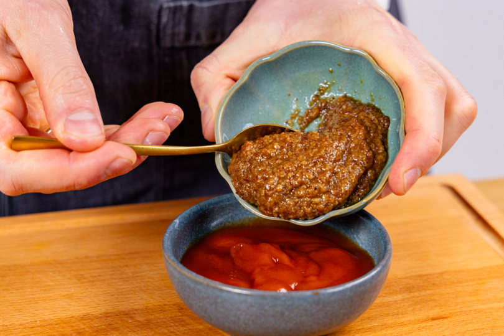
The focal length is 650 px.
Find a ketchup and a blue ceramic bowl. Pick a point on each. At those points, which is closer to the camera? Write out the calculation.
Ketchup: pixel (278, 258), depth ≈ 30.4 cm
Blue ceramic bowl: pixel (297, 89), depth ≈ 37.3 cm
Depths: 30.4 < 37.3
Closer to the camera: ketchup
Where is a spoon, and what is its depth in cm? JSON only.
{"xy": [163, 149], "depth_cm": 31.4}
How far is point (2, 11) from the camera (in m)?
0.32
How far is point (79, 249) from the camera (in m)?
0.38
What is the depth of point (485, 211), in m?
0.41
